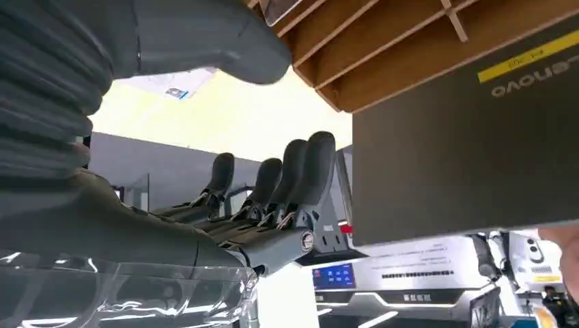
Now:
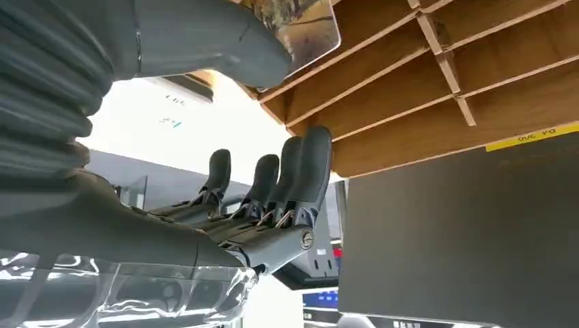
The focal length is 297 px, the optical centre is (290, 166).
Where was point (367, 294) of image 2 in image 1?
[379, 226]
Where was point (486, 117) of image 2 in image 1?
[476, 32]
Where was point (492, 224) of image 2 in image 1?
[489, 145]
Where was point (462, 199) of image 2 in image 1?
[460, 128]
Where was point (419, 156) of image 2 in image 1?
[418, 78]
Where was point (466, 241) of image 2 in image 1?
[467, 164]
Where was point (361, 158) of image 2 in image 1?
[364, 91]
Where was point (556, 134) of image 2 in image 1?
[544, 55]
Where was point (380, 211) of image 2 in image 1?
[385, 153]
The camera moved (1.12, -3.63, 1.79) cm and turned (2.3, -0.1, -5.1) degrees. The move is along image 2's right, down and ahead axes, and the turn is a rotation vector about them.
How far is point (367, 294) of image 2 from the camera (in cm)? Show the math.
In image 1: (379, 226)
Lens distortion: small
With the camera's turn undone = (379, 226) rotated by (-2.3, 0.1, 5.1) degrees = (374, 246)
Shift in y = 246 - 294 = -48 px
Pixels from centre = 246 - 166 = 80 px
Depth = (focal length × move down - pixels from centre × move ahead) / shift = (297 × (-3.63) - 80 × 1.79) / (-48) = (-1078.11 - 143.2) / (-48) = -1221.31 / (-48) = 25.4 cm
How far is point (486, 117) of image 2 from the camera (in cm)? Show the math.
In image 1: (476, 32)
Lens distortion: small
With the camera's turn undone = (476, 32) rotated by (-2.3, 0.1, 5.1) degrees = (484, 63)
Shift in y = 63 - 117 = -54 px
Pixels from centre = 63 - 166 = -103 px
Depth = (focal length × move down - pixels from centre × move ahead) / shift = (297 × (-3.63) - (-103) × 1.79) / (-54) = (-1078.11 - (-184.37)) / (-54) = -893.74 / (-54) = 16.6 cm
